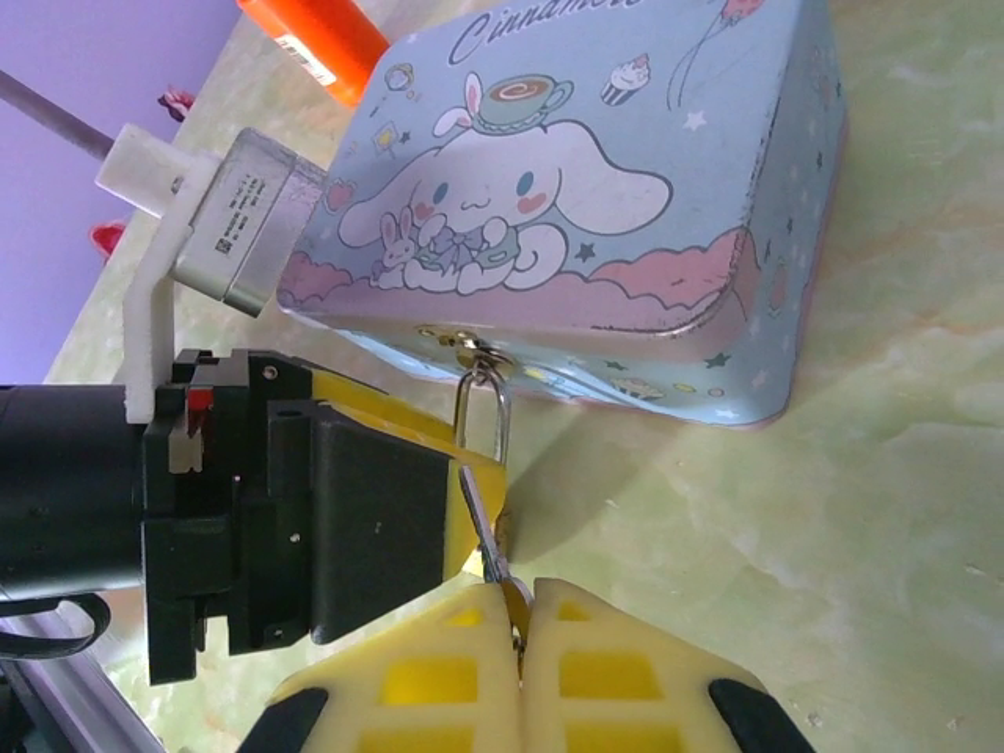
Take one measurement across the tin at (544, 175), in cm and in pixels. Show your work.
Physical span ≈ 18.2 cm
Opposite edges: (340, 142), (822, 221)
Apparent span = √((822 − 340)² + (221 − 142)²) = 488 px
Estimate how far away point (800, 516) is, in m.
0.172
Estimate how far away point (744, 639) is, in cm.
16.8
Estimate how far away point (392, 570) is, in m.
0.161
